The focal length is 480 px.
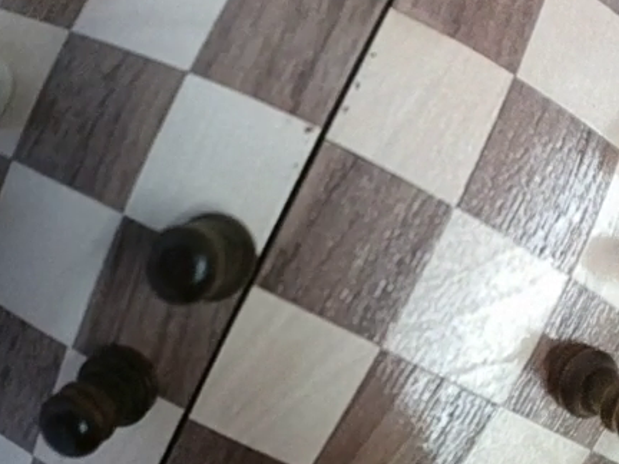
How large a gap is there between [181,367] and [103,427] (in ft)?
0.079

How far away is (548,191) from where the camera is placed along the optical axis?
0.091m

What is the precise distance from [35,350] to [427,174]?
0.292 feet

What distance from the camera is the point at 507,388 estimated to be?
3.60 inches

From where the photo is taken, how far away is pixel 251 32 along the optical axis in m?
0.089

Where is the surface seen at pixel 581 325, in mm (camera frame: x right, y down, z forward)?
(59, 19, 91)

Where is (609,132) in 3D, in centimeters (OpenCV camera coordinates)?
(6.5, -2.3, 9.1)

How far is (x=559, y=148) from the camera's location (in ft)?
0.297

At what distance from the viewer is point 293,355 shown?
0.090 meters

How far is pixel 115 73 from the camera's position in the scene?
89 mm

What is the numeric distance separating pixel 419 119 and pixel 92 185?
6.5cm

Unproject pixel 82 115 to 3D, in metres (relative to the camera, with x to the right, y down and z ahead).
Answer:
(-0.046, -0.025, 0.089)

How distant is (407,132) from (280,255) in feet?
0.111

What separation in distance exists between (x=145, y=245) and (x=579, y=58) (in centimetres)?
9.9

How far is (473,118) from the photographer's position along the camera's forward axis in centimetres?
9.0

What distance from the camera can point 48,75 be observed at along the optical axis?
89 mm

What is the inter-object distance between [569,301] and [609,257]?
0.014 m

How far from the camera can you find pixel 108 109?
0.089 m
